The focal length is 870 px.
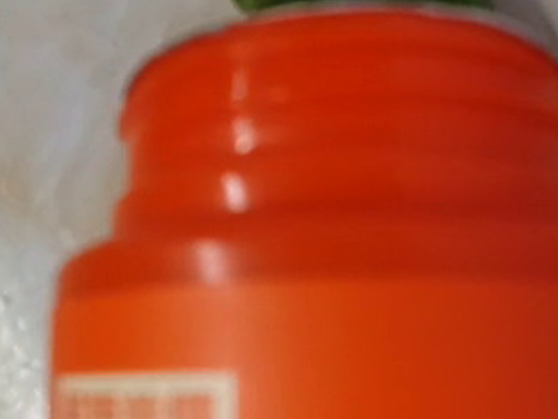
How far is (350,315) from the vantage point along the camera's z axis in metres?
0.050

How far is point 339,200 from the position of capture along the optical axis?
5.6 centimetres

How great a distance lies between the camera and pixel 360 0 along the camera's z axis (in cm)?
14.7

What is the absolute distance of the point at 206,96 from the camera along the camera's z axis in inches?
2.51

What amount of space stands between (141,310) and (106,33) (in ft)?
0.467

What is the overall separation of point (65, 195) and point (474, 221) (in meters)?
0.134

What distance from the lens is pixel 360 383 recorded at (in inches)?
1.94

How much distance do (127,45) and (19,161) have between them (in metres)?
0.034

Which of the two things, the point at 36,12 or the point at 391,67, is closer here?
the point at 391,67

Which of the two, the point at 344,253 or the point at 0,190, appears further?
the point at 0,190

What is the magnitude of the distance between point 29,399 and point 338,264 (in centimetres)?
12.9

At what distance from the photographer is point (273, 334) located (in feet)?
0.167

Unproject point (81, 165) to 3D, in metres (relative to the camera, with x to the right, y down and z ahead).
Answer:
(-0.041, -0.009, 0.178)

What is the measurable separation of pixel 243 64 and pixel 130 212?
1.5 centimetres

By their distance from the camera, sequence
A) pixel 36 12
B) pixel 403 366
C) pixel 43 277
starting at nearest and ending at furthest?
1. pixel 403 366
2. pixel 43 277
3. pixel 36 12

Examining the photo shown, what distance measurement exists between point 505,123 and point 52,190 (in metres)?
0.133

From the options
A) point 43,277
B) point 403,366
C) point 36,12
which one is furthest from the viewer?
point 36,12

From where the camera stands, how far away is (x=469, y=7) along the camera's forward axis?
0.462 feet

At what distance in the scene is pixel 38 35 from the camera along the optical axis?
19.2cm

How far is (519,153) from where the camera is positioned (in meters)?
0.061

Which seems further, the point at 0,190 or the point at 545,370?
the point at 0,190

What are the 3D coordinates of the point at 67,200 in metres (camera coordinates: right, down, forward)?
(-0.043, -0.002, 0.176)

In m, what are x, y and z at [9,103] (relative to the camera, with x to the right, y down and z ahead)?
(-0.059, -0.023, 0.188)
